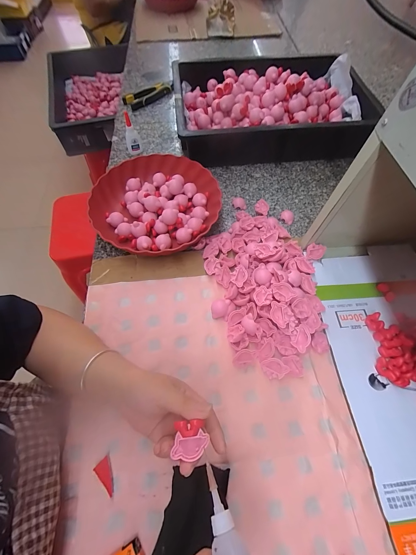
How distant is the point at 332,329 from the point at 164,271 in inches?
11.31

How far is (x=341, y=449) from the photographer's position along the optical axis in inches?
11.79

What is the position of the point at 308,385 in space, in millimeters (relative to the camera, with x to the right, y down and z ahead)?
(143, 153, 332)

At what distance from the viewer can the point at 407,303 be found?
0.376m

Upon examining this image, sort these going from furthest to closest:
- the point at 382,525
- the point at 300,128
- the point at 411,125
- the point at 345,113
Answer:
the point at 345,113 → the point at 300,128 → the point at 382,525 → the point at 411,125

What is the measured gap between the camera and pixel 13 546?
195 millimetres

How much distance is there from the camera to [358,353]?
0.345 meters

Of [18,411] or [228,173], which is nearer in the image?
[18,411]

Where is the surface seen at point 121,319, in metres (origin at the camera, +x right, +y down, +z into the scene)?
(-0.138, 0.066, 0.374)

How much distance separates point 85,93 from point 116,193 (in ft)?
2.762

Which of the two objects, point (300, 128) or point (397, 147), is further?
point (300, 128)

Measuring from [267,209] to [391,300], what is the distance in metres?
0.267

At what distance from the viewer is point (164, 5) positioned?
91.3cm

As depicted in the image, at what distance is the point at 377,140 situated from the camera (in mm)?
246

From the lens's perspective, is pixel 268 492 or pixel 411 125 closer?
pixel 411 125

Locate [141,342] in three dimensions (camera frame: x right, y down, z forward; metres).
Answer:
(-0.101, 0.099, 0.358)

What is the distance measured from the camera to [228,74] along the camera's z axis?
57.6 centimetres

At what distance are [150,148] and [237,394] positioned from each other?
22.01 inches

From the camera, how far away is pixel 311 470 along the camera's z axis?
11.41 inches

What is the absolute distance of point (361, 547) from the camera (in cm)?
26.0

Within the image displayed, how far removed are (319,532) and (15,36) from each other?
2.969 m

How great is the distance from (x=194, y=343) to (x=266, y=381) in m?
0.118

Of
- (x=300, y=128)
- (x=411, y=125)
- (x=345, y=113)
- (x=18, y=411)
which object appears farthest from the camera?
(x=345, y=113)
